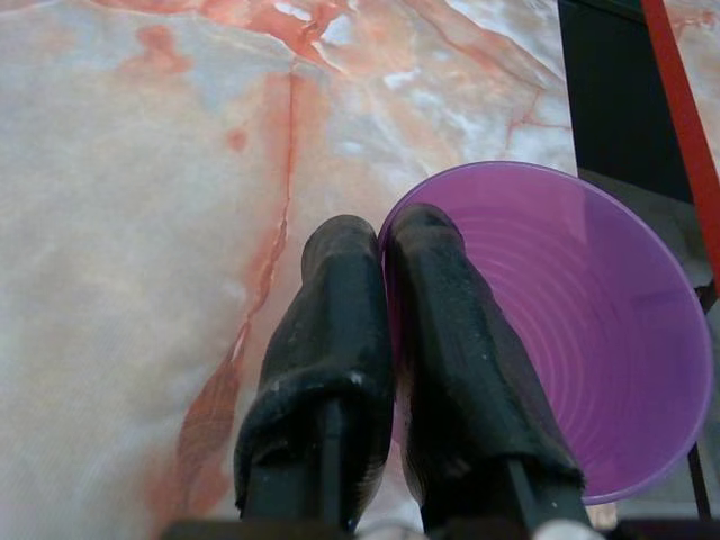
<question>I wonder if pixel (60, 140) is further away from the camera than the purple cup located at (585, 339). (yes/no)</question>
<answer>yes</answer>
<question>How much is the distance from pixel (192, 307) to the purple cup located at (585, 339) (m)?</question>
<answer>0.136 meters</answer>
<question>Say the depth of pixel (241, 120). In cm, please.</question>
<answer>23.1 centimeters</answer>
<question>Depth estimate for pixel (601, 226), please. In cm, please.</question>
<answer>12.5 centimeters</answer>
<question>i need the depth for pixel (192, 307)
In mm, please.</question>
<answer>174 millimeters</answer>
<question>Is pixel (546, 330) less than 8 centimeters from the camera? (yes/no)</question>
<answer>no</answer>
